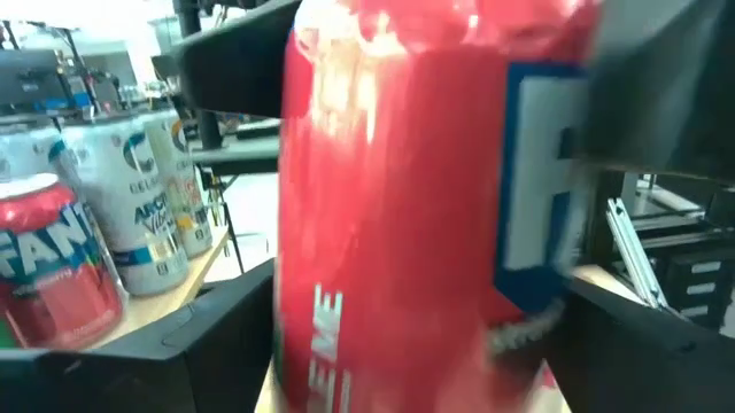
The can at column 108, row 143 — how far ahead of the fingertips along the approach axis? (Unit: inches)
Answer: ~7.3in
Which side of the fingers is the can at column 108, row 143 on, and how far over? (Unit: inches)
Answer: 8.4in left
